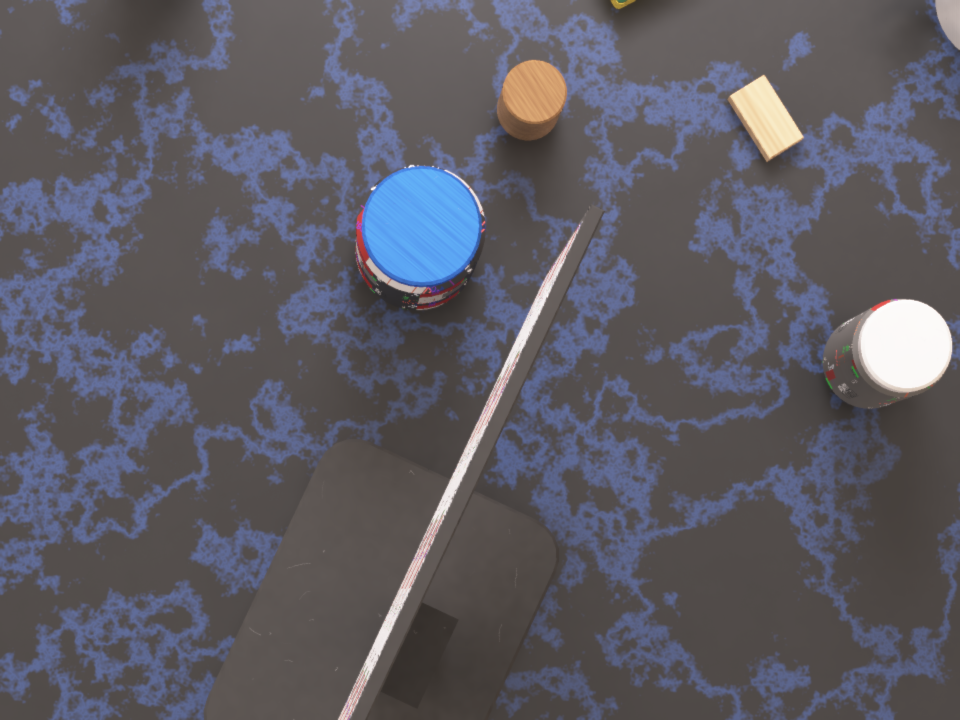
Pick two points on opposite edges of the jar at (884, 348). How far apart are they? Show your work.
Real span ~ 6.0 cm
Opposite edges: (866, 311), (908, 396)
Apparent span = sqrt((908 - 866)**2 + (396 - 311)**2) = 95 px
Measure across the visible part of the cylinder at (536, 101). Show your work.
Real span ~ 4.0 cm
Opposite edges: (501, 90), (561, 110)
Apparent span = sqrt((561 - 501)**2 + (110 - 90)**2) = 63 px
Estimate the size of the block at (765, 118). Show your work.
Real span ~ 4.9 cm
Opposite edges: (745, 86), (785, 149)
Apparent span = sqrt((785 - 745)**2 + (149 - 86)**2) = 75 px
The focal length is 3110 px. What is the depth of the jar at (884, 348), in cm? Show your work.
Distance from the camera = focal length * real span / apparent span = 3110 * 6.0 / 95 = 196.4 cm
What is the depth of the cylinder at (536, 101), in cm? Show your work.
Distance from the camera = focal length * real span / apparent span = 3110 * 4.0 / 63 = 197.5 cm
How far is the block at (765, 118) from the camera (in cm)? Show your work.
Distance from the camera = focal length * real span / apparent span = 3110 * 4.9 / 75 = 203.2 cm
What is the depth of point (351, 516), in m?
2.02
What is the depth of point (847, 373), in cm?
196.1
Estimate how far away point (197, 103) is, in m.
2.04
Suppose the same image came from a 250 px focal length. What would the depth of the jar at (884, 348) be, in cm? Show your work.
Distance from the camera = focal length * real span / apparent span = 250 * 6.0 / 95 = 15.8 cm
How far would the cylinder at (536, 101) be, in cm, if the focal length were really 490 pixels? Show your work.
Distance from the camera = focal length * real span / apparent span = 490 * 4.0 / 63 = 31.1 cm
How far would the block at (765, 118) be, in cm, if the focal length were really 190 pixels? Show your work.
Distance from the camera = focal length * real span / apparent span = 190 * 4.9 / 75 = 12.4 cm
